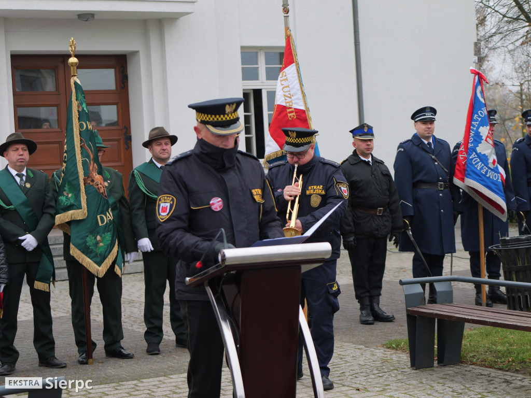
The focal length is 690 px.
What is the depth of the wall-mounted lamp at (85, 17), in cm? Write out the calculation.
Edges: (77, 17), (94, 17)
Actual span ≈ 31.0 cm
Span in the image = 94 - 77 = 17 px
Depth = focal length * actual span / span in the image = 690 * 31.0 / 17 = 1258.2 cm
